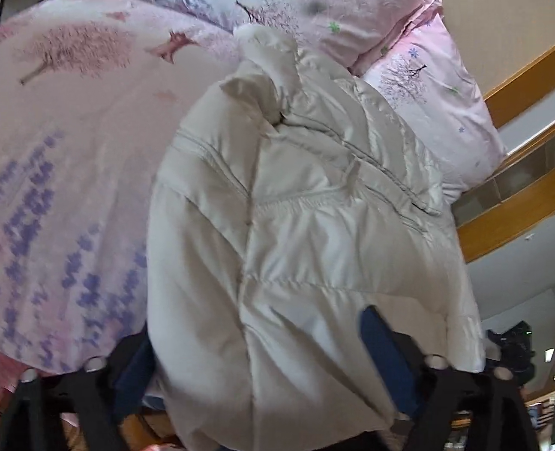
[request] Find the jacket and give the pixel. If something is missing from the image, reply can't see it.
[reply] <311, 236>
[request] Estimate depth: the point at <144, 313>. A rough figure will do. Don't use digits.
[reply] Eleven centimetres
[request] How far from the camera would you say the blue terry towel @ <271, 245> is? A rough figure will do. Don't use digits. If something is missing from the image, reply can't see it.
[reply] can't see it
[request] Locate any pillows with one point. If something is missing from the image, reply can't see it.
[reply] <431, 90>
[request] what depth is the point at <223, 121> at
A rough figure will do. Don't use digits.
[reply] Fifteen centimetres
